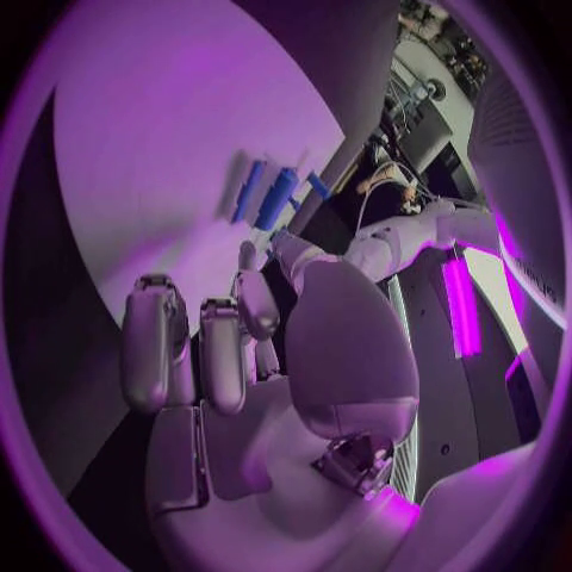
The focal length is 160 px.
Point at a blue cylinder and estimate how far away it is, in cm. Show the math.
Pixel: (279, 196)
Opposite edges: (259, 228), (293, 171)
Apparent span = √((293 − 259)² + (228 − 171)²) = 66 px
Real span ≈ 6.2 cm
Depth = focal length × real span ÷ apparent span = 160 × 6.2 ÷ 66 = 15.0 cm
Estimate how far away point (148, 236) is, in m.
0.08
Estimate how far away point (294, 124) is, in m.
0.12
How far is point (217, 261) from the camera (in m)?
0.19
